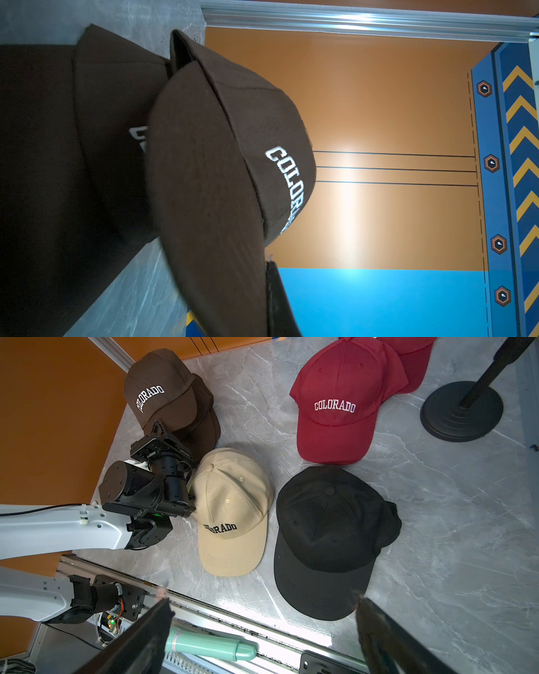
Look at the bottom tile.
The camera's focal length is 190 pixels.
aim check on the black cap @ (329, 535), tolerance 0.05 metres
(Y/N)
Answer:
N
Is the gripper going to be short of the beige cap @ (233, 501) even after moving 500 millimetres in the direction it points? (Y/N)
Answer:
N
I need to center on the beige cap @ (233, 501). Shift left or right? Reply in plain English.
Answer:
Aligning the TCP with the beige cap @ (233, 501) requires a shift to the left.
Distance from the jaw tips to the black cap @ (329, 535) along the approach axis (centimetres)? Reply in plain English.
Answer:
Only counting the approach direction, the black cap @ (329, 535) is forward of the fingertip plane by 16.4 centimetres.
